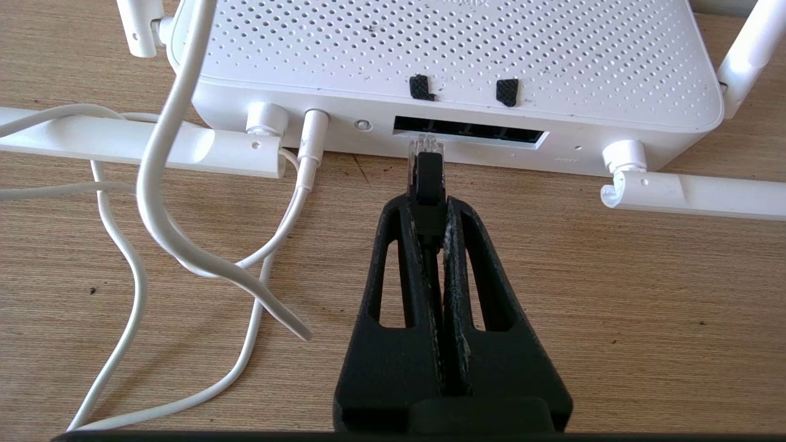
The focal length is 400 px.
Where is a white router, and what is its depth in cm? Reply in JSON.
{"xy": [566, 86], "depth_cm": 14.3}
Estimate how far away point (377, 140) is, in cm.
15.6
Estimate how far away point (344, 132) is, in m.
0.153
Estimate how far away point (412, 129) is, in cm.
15.3
